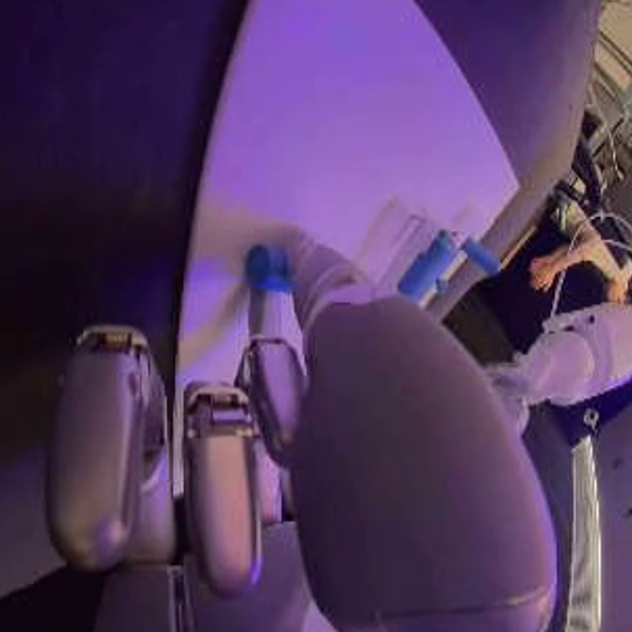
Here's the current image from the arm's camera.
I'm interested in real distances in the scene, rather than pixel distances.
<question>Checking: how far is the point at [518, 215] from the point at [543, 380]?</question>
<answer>25.4 centimetres</answer>
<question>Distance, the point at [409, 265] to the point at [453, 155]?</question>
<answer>6.6 centimetres</answer>
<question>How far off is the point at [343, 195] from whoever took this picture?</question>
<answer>11.9 centimetres</answer>
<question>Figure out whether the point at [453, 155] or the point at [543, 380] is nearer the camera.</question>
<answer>The point at [453, 155]</answer>
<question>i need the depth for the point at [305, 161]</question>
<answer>9.5 centimetres</answer>
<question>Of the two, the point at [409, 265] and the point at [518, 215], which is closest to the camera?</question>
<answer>The point at [409, 265]</answer>
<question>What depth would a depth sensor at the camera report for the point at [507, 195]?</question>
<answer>28.0 centimetres</answer>
